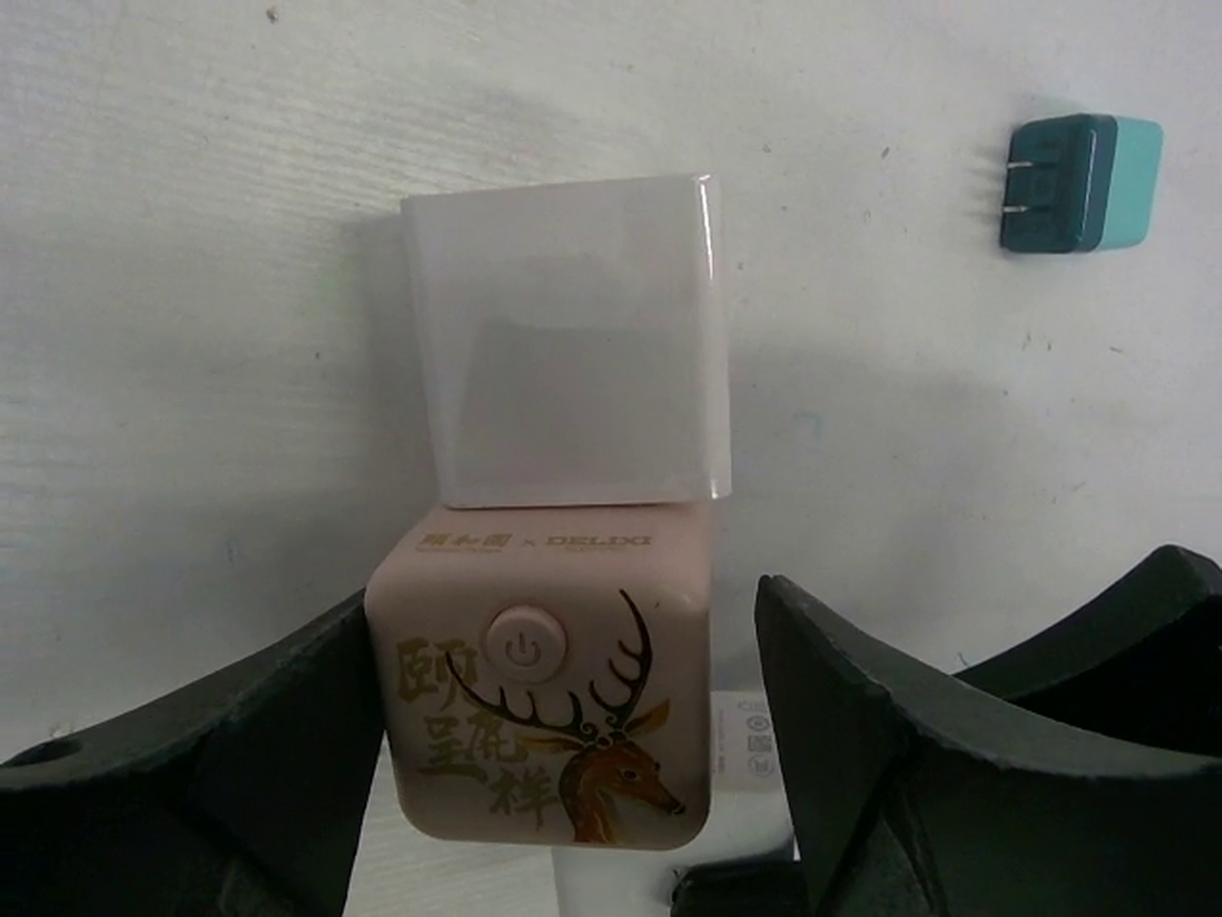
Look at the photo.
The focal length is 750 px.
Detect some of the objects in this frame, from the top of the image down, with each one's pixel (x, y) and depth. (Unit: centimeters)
teal charger plug: [1075, 182]; 22.5 cm
white box: [571, 337]; 12.6 cm
white plastic device: [541, 635]; 11.2 cm

